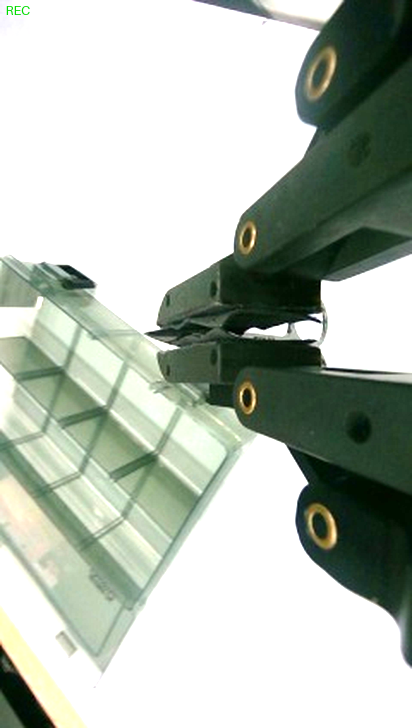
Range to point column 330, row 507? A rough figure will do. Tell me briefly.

Depth: 0.06 m.

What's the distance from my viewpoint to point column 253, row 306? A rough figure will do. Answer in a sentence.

I'd estimate 0.08 m.

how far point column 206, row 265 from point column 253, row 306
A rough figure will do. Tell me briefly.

Roughly 0.13 m.

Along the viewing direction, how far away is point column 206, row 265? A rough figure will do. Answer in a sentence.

The camera is 0.20 m from point column 206, row 265.

